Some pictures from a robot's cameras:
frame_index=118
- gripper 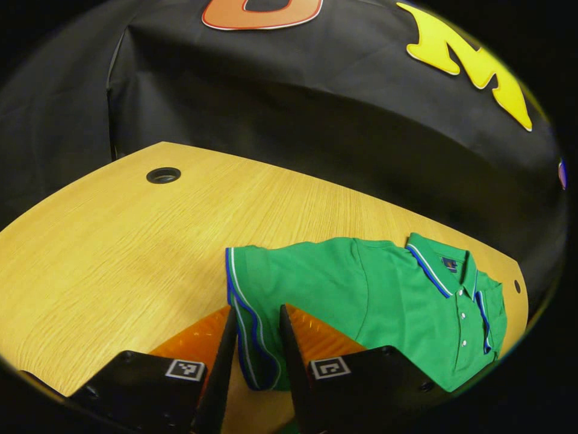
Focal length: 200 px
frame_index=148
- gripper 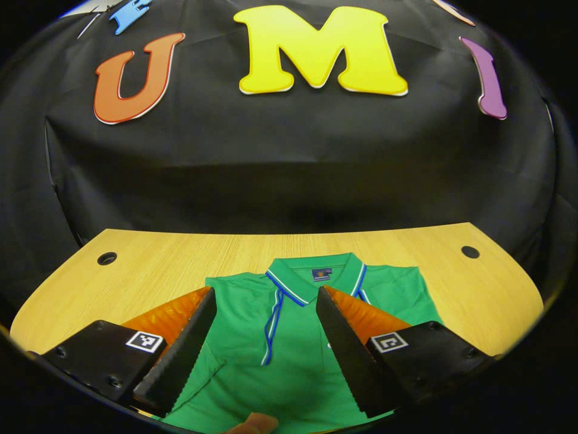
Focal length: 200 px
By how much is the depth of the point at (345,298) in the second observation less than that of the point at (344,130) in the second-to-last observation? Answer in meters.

0.161 metres

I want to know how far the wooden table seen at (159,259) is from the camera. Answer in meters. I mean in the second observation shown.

About 0.326 metres

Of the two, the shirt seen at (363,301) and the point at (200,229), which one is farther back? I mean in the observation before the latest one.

The point at (200,229)

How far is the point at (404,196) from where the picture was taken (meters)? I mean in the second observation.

About 0.376 metres

